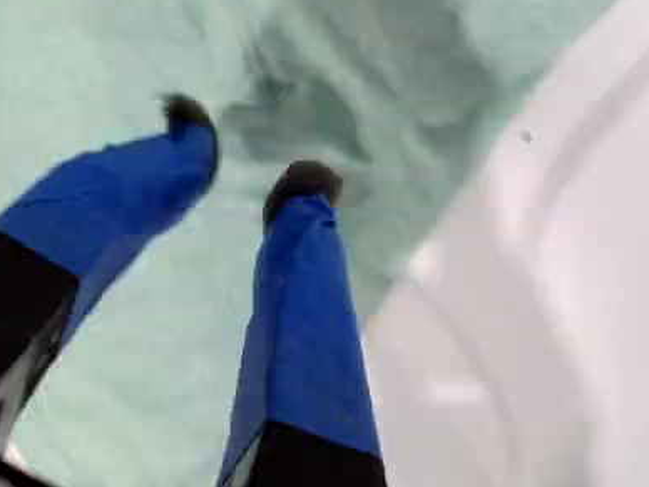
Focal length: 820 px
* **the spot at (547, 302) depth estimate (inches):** 11.1
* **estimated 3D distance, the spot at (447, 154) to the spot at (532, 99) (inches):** 1.2
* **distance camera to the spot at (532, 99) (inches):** 10.6
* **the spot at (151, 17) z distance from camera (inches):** 12.1
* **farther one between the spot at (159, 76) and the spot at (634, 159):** spot at (159, 76)
